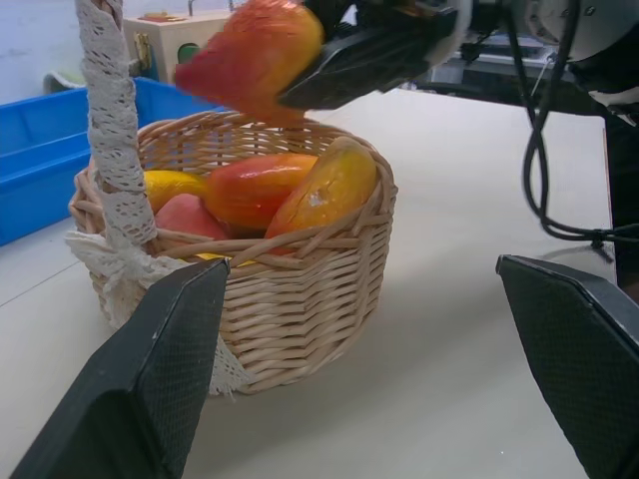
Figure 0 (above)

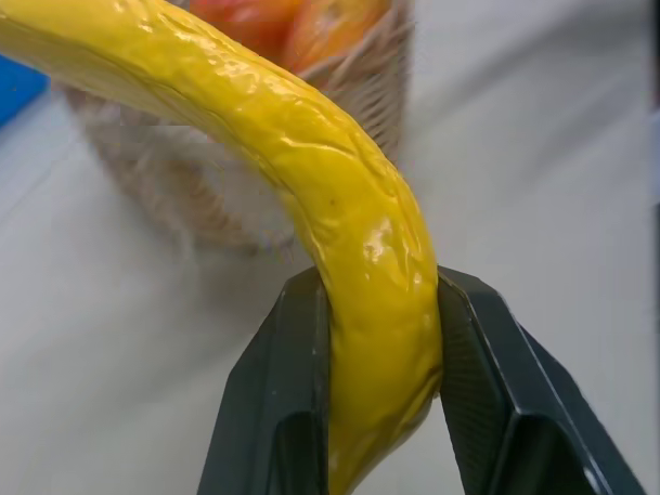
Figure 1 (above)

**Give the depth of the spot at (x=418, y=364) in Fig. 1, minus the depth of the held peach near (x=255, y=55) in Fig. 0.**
-10.5cm

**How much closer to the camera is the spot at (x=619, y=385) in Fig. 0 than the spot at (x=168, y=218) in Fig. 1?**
15.2cm

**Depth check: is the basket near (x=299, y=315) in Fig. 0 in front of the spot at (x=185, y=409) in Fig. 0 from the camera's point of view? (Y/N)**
N

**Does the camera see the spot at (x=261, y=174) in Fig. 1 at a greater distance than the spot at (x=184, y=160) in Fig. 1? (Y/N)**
N

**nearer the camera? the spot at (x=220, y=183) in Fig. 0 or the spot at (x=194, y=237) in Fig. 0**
The spot at (x=194, y=237) in Fig. 0

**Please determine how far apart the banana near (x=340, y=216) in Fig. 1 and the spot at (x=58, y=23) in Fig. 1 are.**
7.2cm

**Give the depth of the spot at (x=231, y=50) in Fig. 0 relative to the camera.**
18.2cm

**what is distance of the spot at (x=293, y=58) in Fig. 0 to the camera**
17.9cm

